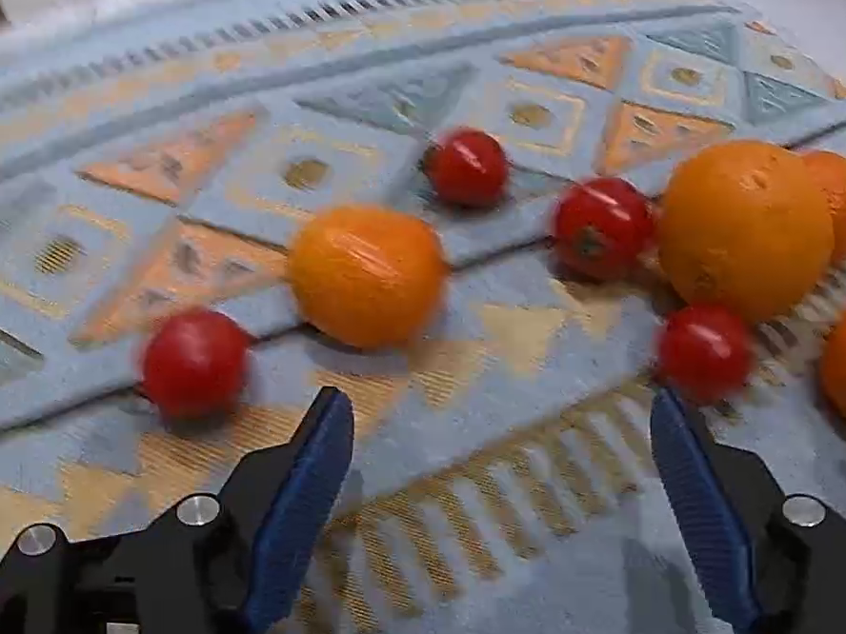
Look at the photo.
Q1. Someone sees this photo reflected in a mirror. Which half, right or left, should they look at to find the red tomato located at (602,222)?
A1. left

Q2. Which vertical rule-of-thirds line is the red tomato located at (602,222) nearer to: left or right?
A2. right

